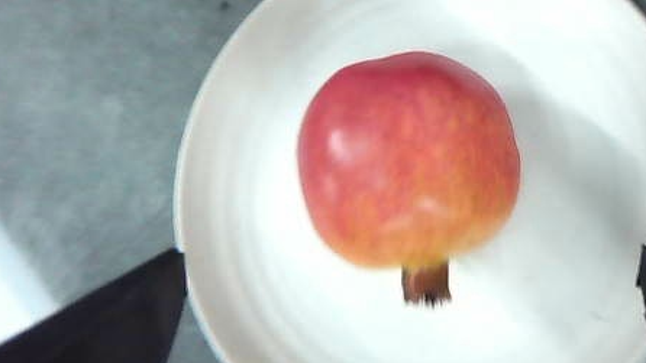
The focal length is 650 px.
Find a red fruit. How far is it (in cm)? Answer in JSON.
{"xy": [409, 158], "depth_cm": 19.2}
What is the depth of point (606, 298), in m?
0.236
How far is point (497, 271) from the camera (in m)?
0.252
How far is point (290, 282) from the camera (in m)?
0.270
